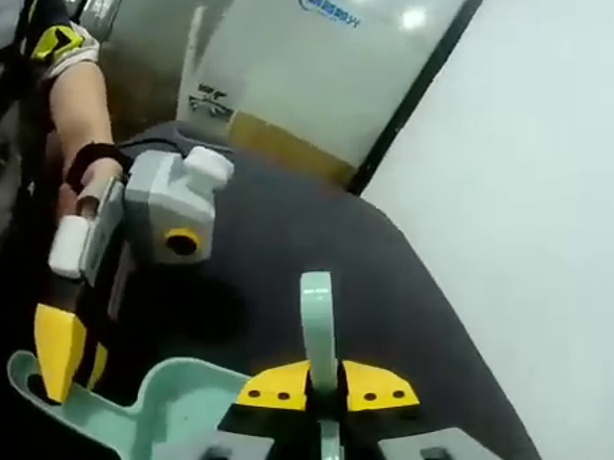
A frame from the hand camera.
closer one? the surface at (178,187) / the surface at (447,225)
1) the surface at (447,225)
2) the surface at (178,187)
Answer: 2)
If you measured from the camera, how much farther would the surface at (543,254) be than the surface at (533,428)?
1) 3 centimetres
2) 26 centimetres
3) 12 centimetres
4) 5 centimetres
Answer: 3)
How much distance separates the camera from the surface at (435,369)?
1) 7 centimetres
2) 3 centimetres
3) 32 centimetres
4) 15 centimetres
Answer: 3)
